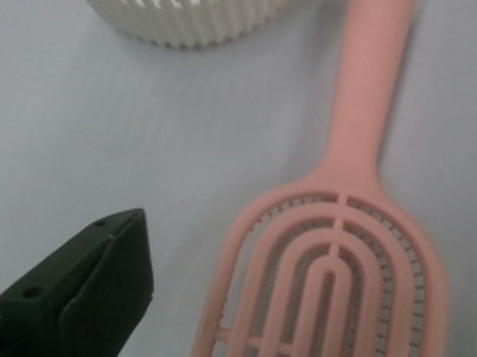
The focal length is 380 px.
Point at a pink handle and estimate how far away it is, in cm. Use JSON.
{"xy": [380, 6], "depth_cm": 15.4}
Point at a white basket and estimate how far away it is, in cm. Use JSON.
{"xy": [172, 16], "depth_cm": 16.7}
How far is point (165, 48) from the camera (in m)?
0.192
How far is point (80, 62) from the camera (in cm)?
19.3
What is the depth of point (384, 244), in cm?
12.8
